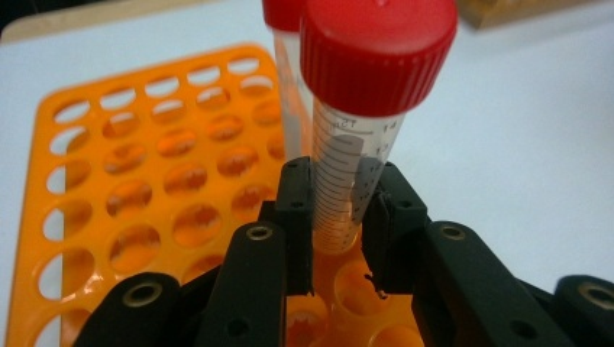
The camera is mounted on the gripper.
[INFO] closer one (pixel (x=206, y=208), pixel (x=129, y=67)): pixel (x=206, y=208)
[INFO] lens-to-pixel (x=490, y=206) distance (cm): 17
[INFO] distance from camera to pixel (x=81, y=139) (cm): 15
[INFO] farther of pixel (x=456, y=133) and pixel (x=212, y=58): pixel (x=456, y=133)
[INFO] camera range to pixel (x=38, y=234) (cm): 12
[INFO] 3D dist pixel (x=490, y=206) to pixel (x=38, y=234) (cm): 21
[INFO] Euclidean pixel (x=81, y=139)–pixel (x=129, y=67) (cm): 14
